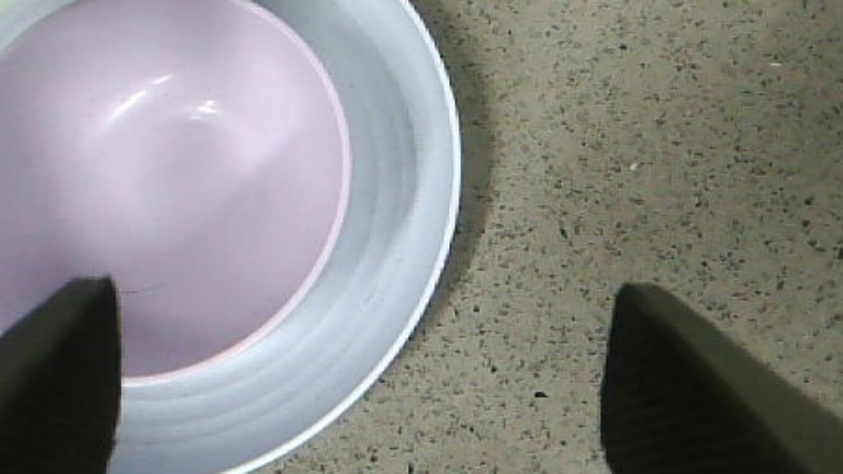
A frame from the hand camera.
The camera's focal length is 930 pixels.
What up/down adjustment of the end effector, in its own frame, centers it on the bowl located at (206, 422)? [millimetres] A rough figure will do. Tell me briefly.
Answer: The gripper should go 140 mm down.
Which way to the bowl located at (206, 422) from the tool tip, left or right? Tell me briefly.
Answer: left
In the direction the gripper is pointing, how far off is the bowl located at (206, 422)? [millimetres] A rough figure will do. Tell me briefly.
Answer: 155 mm.
